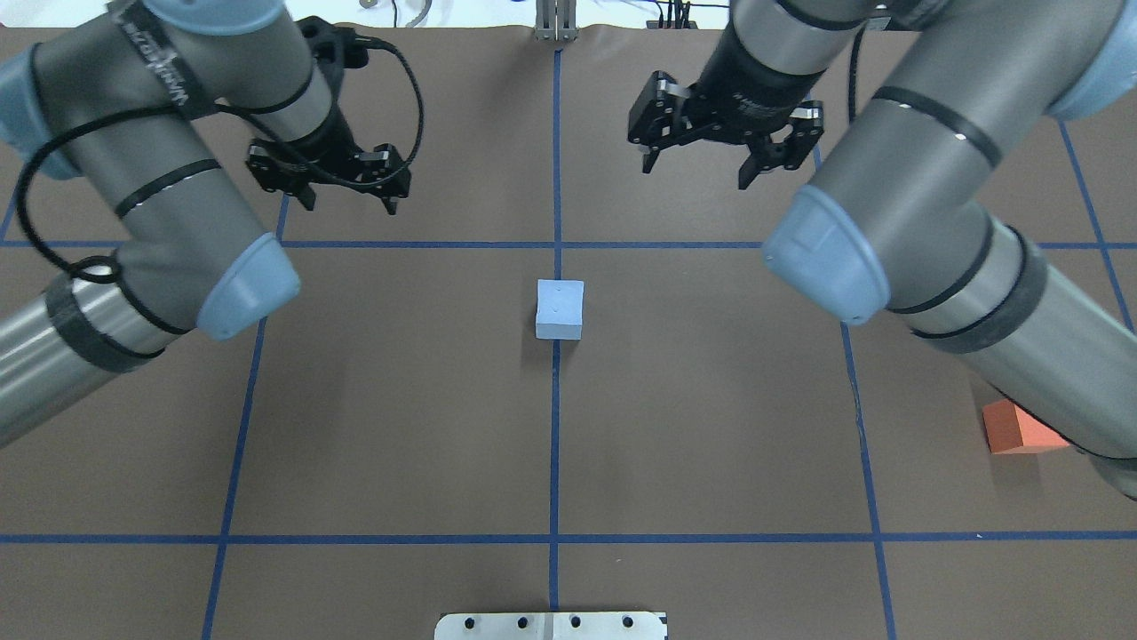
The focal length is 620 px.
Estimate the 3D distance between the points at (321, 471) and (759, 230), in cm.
68.6
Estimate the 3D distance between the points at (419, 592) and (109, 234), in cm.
67.8
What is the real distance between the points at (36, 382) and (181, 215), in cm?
15.1
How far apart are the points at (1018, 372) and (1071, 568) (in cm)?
58.3
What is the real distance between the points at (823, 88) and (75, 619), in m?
1.248
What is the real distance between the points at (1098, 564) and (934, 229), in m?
0.721
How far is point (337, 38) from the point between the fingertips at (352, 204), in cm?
18.5
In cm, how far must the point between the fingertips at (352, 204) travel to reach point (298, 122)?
19.4
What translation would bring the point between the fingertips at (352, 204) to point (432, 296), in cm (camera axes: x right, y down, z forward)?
4.9, 9.6, 18.0
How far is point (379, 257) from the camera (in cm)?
89.2
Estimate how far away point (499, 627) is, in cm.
70.8
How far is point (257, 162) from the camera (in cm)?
59.5
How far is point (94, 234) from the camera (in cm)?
89.5
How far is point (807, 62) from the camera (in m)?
0.393
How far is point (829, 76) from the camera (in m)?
1.018
